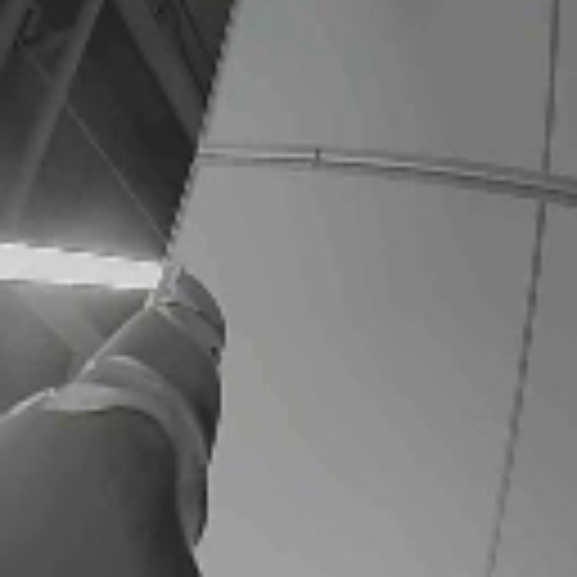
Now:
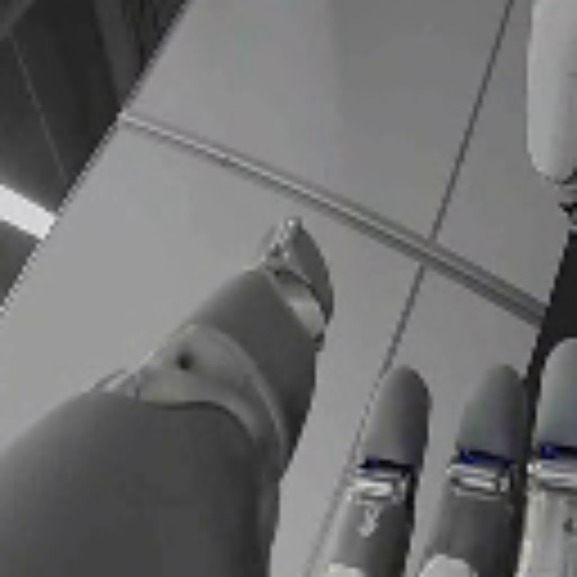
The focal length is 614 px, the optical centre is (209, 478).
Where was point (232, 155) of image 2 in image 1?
[320, 153]
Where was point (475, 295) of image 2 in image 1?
out of view
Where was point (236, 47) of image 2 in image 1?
[295, 39]
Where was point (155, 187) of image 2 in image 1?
[252, 209]
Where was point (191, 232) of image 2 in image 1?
[299, 247]
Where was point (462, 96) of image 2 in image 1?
[535, 6]
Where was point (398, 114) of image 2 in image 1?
[476, 49]
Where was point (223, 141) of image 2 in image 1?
[307, 143]
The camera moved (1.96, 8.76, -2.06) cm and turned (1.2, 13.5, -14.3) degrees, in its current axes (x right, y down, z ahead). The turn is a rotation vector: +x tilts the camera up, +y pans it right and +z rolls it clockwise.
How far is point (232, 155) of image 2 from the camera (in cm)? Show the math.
Match in image 1: (320, 153)
Lens distortion: too large to triangulate
Depth ~ 132.4 cm
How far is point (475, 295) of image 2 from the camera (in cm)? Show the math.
Match in image 1: out of view, so can't triangulate
Depth ~ 117.2 cm
